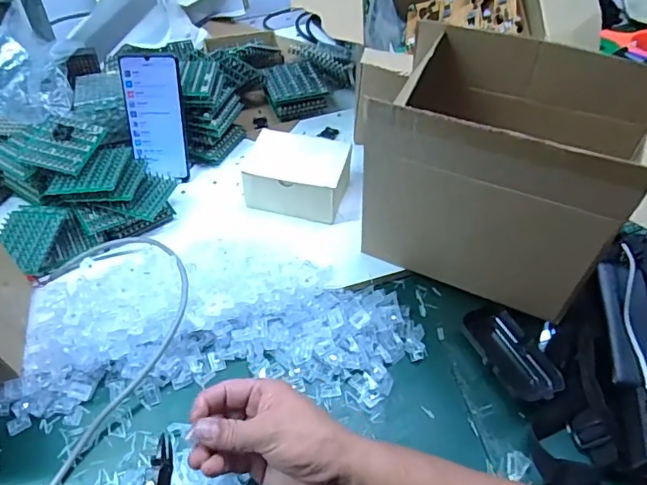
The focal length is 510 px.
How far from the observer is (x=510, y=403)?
52.0cm

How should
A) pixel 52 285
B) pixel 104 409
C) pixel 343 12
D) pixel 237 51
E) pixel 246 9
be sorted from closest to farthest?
pixel 104 409 < pixel 52 285 < pixel 343 12 < pixel 237 51 < pixel 246 9

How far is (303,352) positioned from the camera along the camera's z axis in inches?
20.93

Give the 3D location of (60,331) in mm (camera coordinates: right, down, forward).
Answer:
(-279, 94, 506)

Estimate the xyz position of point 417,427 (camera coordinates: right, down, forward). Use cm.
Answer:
(9.1, 18.3, 50.5)

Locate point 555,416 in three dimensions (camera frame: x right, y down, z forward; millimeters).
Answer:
(224, 170, 512)

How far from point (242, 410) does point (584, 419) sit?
12.76 inches

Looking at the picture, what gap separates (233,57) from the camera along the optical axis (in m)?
0.730

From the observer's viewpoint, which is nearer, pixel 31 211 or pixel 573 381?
pixel 573 381

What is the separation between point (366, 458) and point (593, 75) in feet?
1.265

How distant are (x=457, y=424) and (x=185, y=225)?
15.37 inches

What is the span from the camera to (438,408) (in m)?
0.517

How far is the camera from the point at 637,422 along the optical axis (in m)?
0.476

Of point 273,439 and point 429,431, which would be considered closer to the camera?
point 273,439

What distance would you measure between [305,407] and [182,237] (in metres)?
0.298

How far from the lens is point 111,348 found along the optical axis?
19.78 inches

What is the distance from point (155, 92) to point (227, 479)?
46.8cm

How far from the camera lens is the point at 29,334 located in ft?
1.724

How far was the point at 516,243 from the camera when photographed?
516 millimetres

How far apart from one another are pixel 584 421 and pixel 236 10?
87.4 cm

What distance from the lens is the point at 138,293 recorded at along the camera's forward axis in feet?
1.726

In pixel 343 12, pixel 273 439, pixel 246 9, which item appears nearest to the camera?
pixel 273 439
